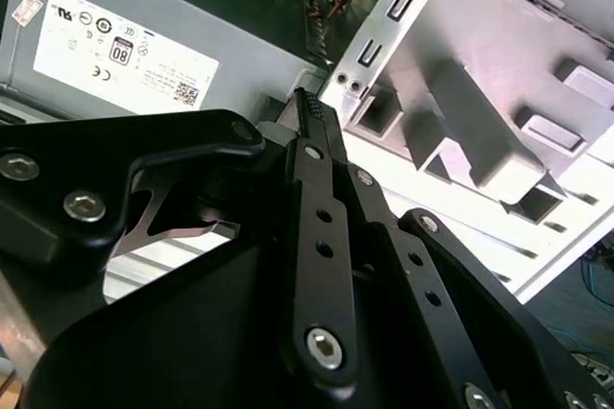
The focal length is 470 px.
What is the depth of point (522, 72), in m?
0.366
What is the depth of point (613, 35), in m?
0.347
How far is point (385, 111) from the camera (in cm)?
36.1
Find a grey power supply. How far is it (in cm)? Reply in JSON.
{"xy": [136, 17], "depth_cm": 20.1}
